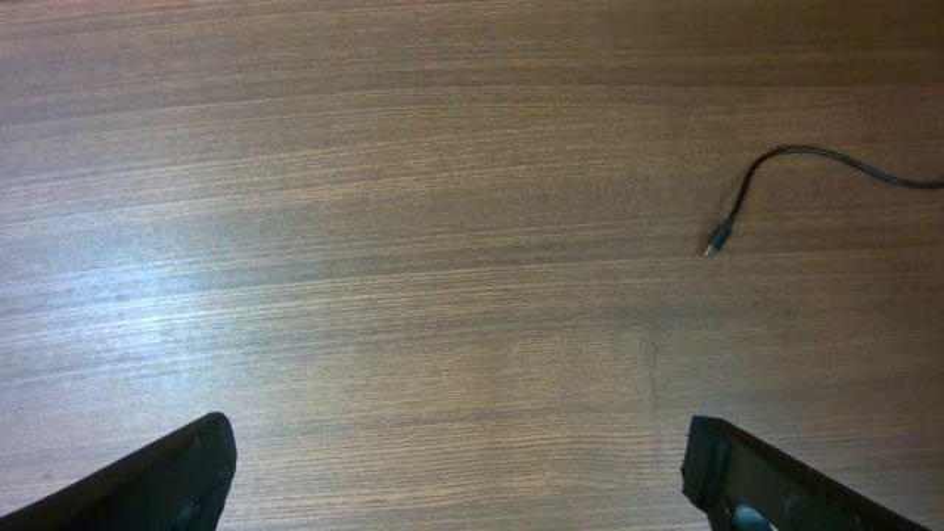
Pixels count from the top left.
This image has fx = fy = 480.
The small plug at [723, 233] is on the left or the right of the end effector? I'd say right.
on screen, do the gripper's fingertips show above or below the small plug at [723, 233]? The gripper's fingertips appear below the small plug at [723, 233] in the photo.
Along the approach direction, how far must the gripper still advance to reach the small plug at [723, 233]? Around 0.231 m to go.
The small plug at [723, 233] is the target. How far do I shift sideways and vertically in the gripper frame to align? It's 0.171 m to the right and 0.044 m down.
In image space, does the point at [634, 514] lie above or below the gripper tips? The point at [634, 514] appears below the gripper tips in the photo.
